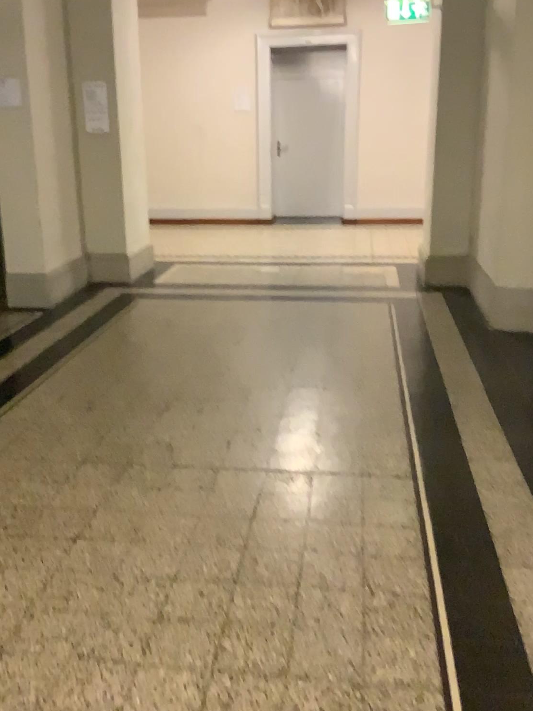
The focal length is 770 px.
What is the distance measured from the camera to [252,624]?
7.55 feet

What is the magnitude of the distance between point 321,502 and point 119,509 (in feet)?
2.53

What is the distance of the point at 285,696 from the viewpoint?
6.62 ft

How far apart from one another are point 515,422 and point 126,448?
72.5 inches

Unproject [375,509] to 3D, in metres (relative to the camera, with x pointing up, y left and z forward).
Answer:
(-0.58, -0.41, 2.95)

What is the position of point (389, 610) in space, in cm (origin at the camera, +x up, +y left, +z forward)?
(-76, -37, 236)

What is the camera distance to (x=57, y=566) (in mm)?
2578

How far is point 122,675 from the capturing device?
209 centimetres

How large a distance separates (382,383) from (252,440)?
104cm

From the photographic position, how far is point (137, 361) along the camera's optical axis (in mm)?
4714

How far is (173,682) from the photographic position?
6.78 feet

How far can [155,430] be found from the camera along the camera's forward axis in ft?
12.1

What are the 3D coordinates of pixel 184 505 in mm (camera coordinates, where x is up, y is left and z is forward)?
(-574, 315, 2971)

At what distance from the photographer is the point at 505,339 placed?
5.04 m

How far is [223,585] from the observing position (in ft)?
8.16
